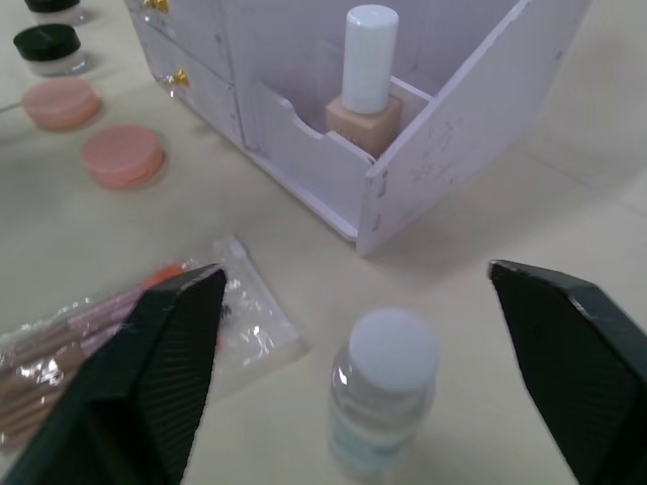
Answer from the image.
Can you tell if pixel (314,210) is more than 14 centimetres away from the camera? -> Yes
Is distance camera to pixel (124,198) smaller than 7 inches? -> No
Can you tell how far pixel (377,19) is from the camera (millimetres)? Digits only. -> 177
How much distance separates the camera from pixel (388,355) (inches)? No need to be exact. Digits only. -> 4
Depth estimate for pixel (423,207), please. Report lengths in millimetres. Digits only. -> 262
